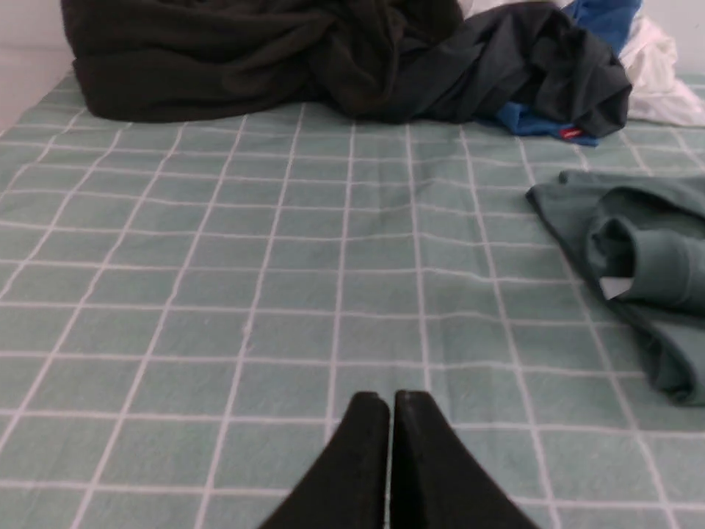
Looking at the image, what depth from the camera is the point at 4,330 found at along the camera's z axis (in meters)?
0.362

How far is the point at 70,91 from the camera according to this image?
643 mm

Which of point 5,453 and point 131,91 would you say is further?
point 131,91

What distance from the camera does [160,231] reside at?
0.444 meters

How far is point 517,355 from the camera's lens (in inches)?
13.59

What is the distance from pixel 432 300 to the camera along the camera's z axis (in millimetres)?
384

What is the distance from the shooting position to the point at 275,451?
29.4cm

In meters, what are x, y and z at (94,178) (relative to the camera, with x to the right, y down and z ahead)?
(-0.189, -0.063, 0.498)

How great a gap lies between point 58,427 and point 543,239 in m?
0.306

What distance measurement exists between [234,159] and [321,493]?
473mm

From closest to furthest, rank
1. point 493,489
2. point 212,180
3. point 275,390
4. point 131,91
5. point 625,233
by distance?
1. point 493,489
2. point 275,390
3. point 625,233
4. point 212,180
5. point 131,91

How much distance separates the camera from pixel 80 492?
278 mm

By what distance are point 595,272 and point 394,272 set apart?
0.118 meters

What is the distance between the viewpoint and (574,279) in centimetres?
40.1

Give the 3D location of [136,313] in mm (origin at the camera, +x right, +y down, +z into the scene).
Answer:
(-119, 27, 373)

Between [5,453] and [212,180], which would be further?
[212,180]

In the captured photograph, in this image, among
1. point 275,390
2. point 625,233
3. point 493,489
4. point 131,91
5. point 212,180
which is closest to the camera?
point 493,489

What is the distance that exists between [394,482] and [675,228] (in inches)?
14.73

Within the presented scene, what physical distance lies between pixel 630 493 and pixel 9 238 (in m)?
0.388

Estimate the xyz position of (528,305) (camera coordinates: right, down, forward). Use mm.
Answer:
(102, 24, 381)

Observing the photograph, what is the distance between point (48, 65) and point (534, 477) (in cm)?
67.0

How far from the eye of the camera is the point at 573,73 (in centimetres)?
55.9

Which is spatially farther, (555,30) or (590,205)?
(555,30)
